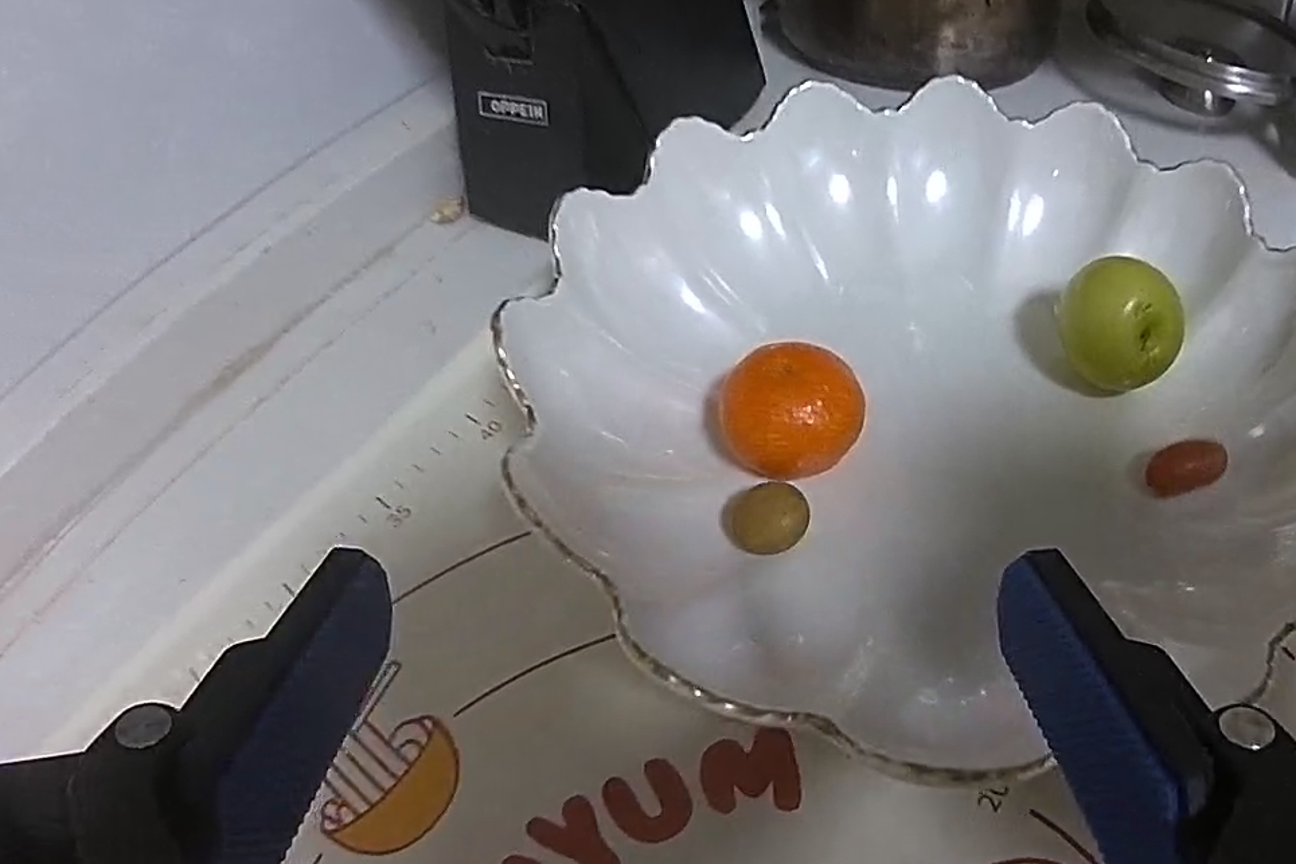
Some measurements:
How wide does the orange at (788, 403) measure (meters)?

0.047

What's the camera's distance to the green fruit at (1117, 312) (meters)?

0.258

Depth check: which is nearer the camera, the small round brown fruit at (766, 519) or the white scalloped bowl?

small round brown fruit

